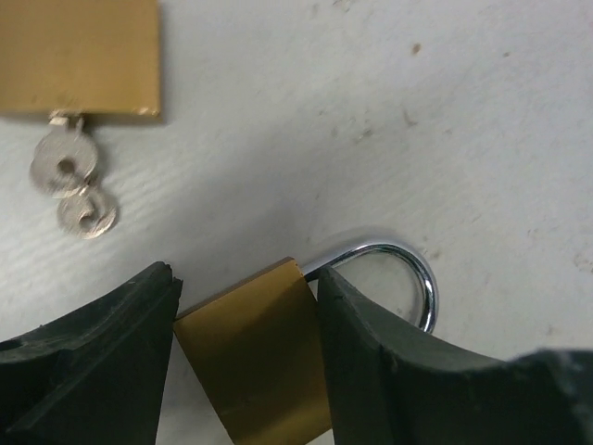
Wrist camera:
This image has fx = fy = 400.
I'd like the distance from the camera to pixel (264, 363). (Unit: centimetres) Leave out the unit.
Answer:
14.2
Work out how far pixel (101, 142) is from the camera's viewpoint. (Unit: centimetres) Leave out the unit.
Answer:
14.0
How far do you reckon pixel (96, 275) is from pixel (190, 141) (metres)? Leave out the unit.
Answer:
0.061
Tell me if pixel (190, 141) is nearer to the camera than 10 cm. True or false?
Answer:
False.
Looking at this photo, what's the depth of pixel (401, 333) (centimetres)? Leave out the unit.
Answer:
8.6
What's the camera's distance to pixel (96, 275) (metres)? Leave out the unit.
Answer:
0.142
